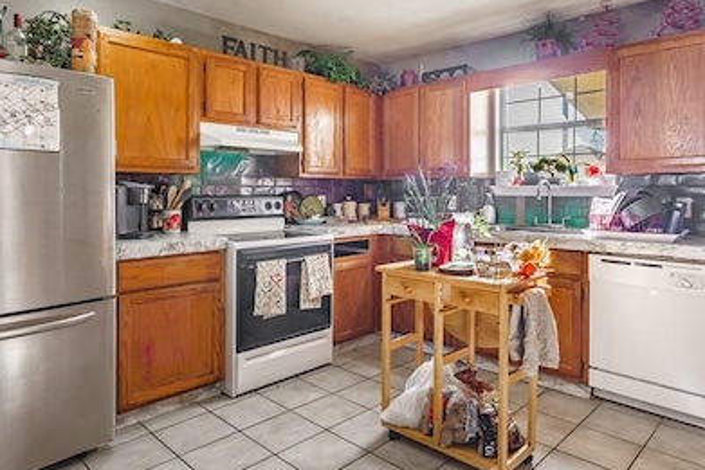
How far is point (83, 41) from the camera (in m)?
2.44
